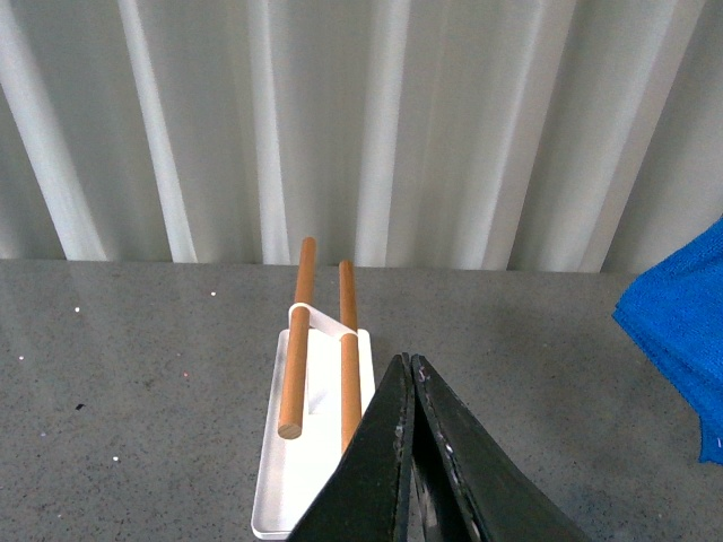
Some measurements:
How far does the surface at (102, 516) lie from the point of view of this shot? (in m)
The range from the camera to the surface at (102, 516) is 0.352 m.
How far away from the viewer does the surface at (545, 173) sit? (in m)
In camera coordinates, the surface at (545, 173) has a depth of 0.653 m.
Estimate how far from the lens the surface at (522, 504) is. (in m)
In this image, the depth of the surface at (522, 504) is roughly 0.060 m.
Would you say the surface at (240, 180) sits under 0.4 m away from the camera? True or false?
False
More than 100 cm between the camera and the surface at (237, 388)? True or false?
False
